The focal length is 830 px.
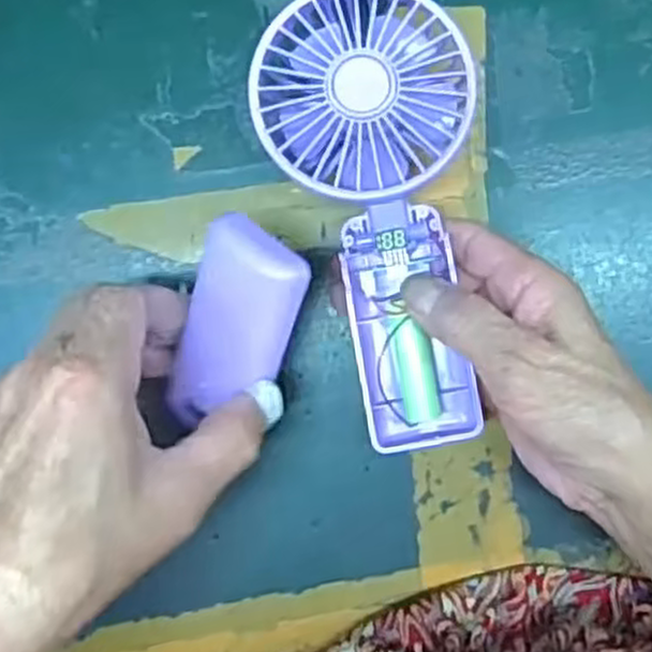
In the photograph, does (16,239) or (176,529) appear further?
(16,239)

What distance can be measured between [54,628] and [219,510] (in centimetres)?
11.9

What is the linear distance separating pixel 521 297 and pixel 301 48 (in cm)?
13.0

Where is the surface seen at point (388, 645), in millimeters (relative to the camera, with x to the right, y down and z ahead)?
(26, 121, 341)

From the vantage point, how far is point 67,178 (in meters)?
0.370

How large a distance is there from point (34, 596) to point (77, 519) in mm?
22

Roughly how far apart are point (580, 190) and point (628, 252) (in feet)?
0.114

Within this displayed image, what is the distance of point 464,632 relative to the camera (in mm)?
340

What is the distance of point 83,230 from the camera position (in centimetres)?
36.9

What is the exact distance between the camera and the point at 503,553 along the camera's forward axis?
0.362 metres

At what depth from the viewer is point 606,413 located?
0.909 ft

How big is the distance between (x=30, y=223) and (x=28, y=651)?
17.8cm

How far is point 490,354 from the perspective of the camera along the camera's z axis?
288 mm

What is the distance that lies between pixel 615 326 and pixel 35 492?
9.04 inches

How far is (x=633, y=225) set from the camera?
346 millimetres

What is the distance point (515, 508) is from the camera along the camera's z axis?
14.19 inches

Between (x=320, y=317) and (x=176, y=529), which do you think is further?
(x=320, y=317)

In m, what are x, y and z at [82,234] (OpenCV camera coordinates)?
(-0.102, -0.041, 0.369)

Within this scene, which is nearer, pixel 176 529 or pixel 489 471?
pixel 176 529

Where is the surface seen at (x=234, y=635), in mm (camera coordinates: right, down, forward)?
(-35, 126, 377)

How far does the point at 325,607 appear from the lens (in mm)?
371
